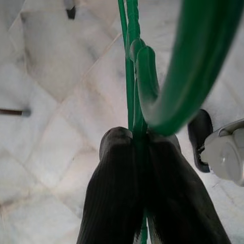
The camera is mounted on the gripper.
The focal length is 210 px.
nearer the camera, the surface at x=84, y=210 or the surface at x=105, y=63: the surface at x=84, y=210
range the surface at x=30, y=189 to the surface at x=105, y=63: 22.6 inches
the surface at x=197, y=101 depth from viewpoint: 3.2 inches
nearest pick (the surface at x=151, y=151, the surface at x=30, y=189): the surface at x=151, y=151
